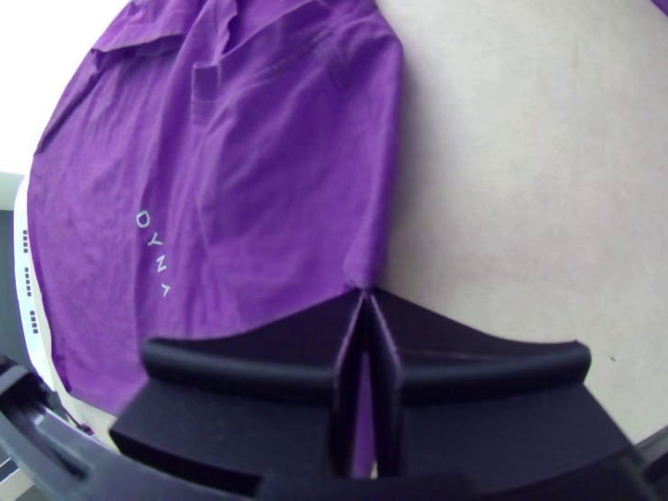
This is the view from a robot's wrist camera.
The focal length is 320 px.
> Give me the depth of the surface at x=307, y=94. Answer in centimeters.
Estimated at 12.6 centimeters.
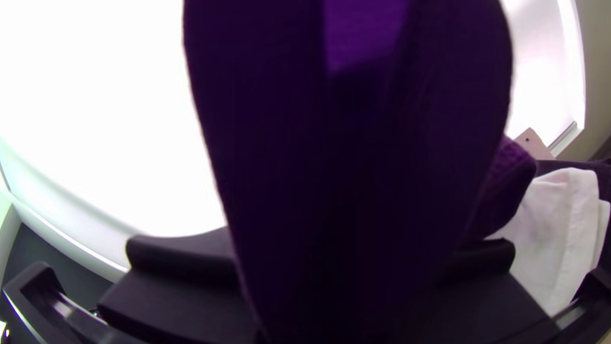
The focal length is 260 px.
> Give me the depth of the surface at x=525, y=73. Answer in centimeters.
Estimated at 35.8 centimeters.
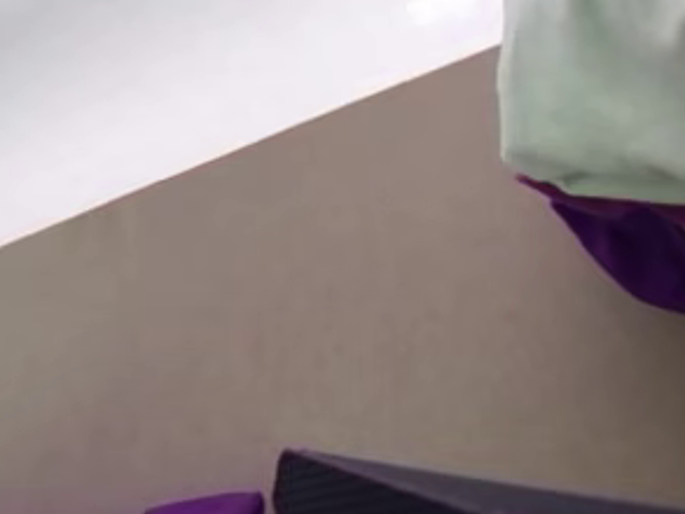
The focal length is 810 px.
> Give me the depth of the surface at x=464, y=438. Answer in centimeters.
Estimated at 36.8 centimeters.
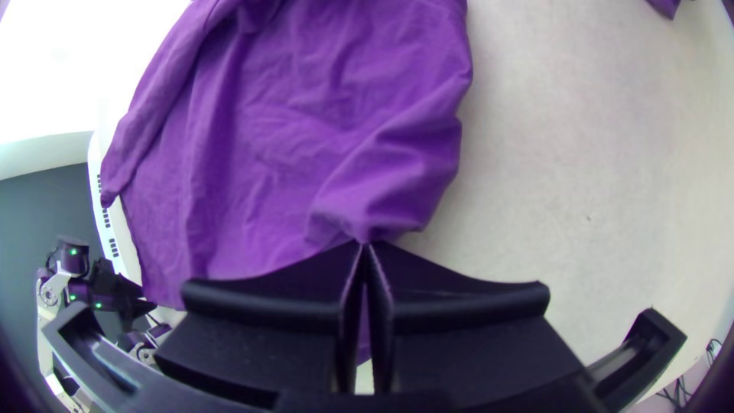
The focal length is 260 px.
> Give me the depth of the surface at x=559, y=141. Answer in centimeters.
Estimated at 11.2 centimeters.
